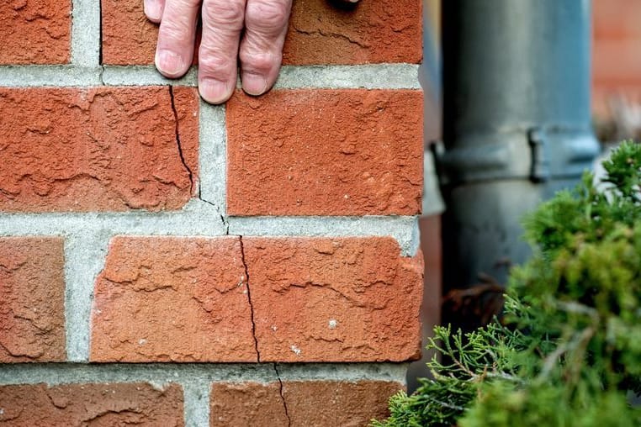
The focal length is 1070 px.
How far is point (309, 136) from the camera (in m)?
0.602
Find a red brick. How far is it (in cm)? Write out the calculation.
Position in the image: (325, 153)
Endpoints: (227, 156), (422, 150)
Size in pixels = √((422 − 227)² + (156 − 150)²) = 195 px
Real size ≈ 11.0 cm
Distance = focal length × real size / size in pixels = 1070 × 11.0 / 195 = 60.4 cm
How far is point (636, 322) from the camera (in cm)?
44.7
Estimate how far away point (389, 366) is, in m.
0.618
